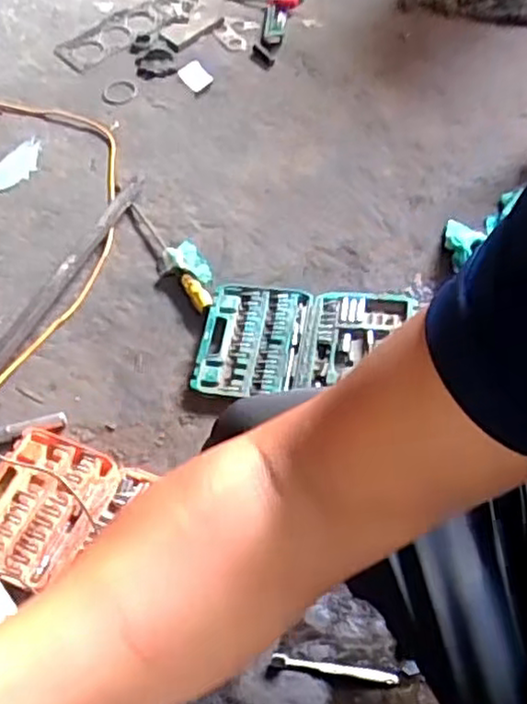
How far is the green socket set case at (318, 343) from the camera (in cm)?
129.2
